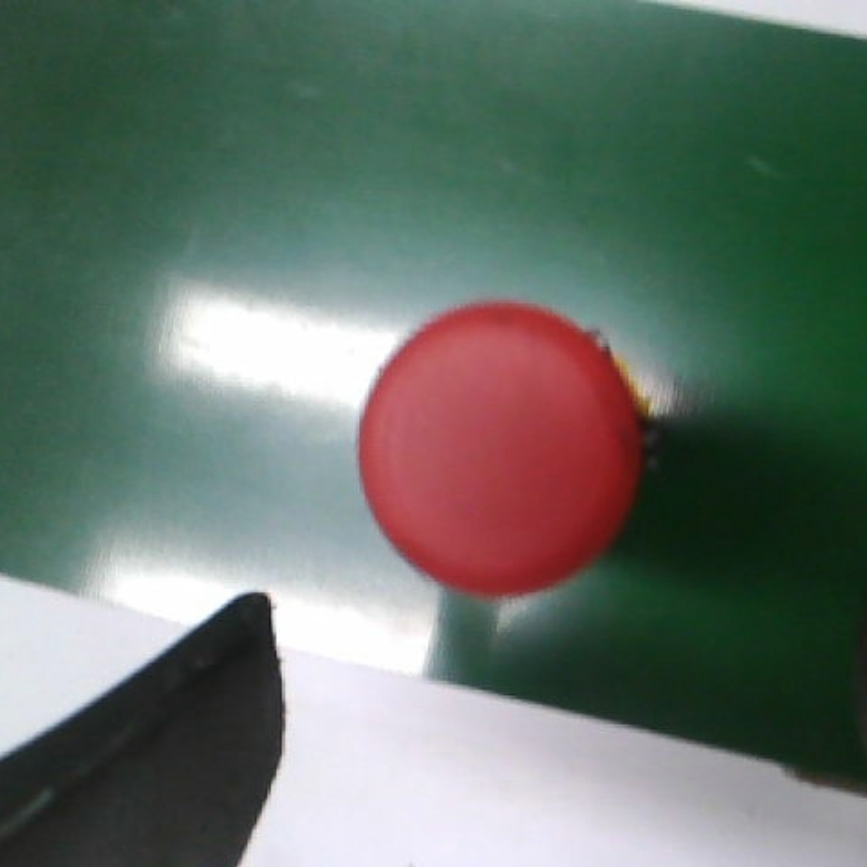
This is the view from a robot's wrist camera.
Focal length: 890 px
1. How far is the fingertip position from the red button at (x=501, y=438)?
Roughly 3.9 centimetres.
